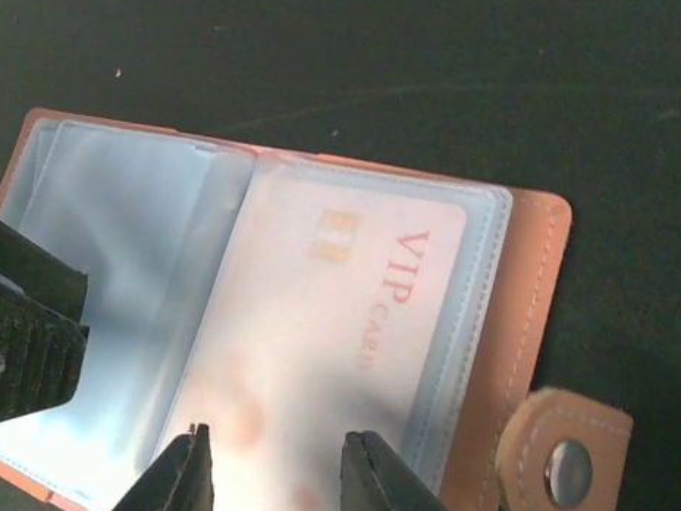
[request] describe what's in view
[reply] An open tan card holder with clear plastic sleeves lies on a dark surface. A pale card printed with "VIP CARD" sits in one sleeve, and a strap with a metal snap sticks out at the lower right. Black gripper parts show at the left and bottom edges.
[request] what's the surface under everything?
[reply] a dark, nearly black surface
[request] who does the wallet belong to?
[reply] can't tell from the photo
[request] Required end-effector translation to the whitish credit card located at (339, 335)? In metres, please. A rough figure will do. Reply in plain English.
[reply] Expressed in the hand's own frame, the displacement to the whitish credit card located at (339, 335) is 0.01 m to the right, 0.01 m up and 0.03 m forward.
